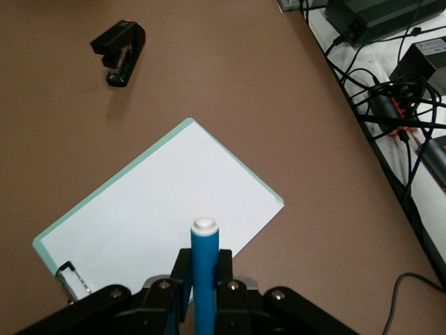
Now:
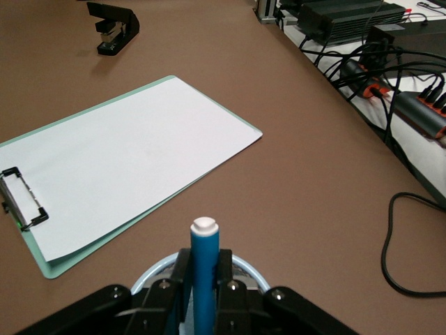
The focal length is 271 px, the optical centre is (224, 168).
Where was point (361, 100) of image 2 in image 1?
[386, 139]
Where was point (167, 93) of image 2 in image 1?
[188, 148]
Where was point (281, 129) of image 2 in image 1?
[303, 194]
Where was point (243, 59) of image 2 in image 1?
[263, 84]
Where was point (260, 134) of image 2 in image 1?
[282, 204]
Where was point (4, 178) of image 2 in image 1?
[62, 273]
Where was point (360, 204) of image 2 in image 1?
[369, 286]
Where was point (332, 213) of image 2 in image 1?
[343, 299]
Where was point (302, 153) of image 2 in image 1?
[321, 226]
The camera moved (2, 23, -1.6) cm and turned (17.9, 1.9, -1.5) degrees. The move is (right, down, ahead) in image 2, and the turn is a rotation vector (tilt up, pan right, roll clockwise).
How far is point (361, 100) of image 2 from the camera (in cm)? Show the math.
Match in image 1: (386, 139)
Lens distortion: small
With the camera's turn undone = (386, 139) rotated by (-17.9, -1.9, 1.5) degrees = (376, 229)
Shift in y = 229 - 100 = 129 px
Pixels from centre = 229 - 168 = 61 px
Depth = (focal length * move down - pixels from centre * move ahead) / shift = (271 * 23 - 61 * (-1.6)) / 129 = (6233 - (-97.6)) / 129 = 6330.6 / 129 = 49.1 cm
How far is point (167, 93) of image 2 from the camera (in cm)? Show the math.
Match in image 1: (188, 148)
Lens distortion: small
With the camera's turn undone = (188, 148) rotated by (-17.9, -1.9, 1.5) degrees = (177, 233)
Shift in y = 233 - 93 = 140 px
Pixels from centre = 233 - 168 = 65 px
Depth = (focal length * move down - pixels from centre * move ahead) / shift = (271 * 23 - 65 * (-1.6)) / 140 = (6233 - (-104)) / 140 = 6337 / 140 = 45.3 cm
